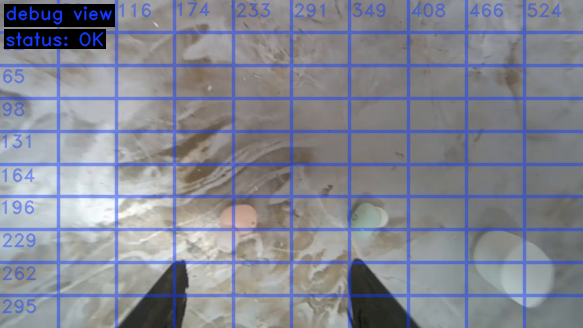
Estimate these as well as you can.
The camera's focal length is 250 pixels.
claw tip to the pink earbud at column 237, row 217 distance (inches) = 2.4
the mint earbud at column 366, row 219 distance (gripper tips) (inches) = 3.7
